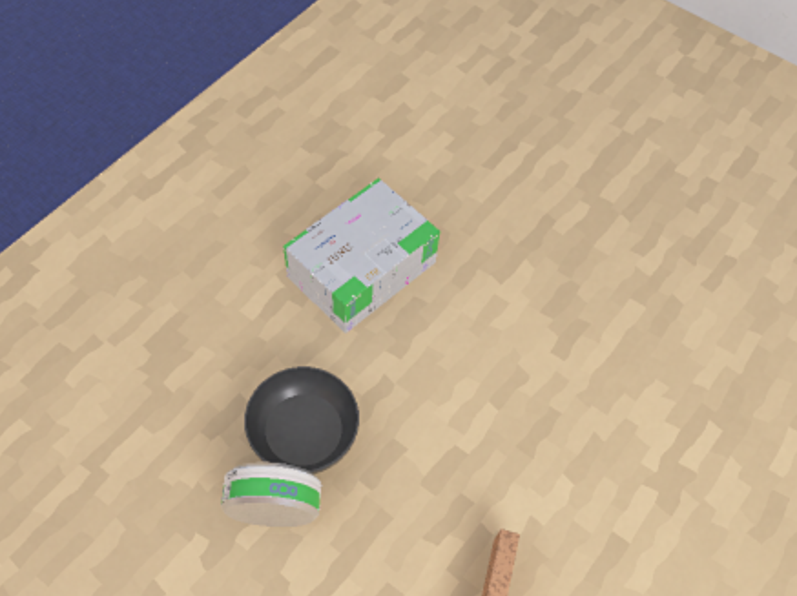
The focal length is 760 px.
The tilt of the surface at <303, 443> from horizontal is 0 deg.
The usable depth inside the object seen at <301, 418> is 28 millimeters.
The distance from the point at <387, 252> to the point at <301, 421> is 189 millimeters.
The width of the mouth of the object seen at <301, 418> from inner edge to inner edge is 103 millimeters.
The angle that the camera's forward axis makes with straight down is 31 deg.
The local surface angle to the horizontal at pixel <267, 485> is 1 deg.
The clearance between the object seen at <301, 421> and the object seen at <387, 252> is 60 millimeters.
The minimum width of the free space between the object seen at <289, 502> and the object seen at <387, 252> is 171 millimeters.
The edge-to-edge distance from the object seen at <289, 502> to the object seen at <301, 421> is 8 millimeters.
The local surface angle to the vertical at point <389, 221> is 90 deg.
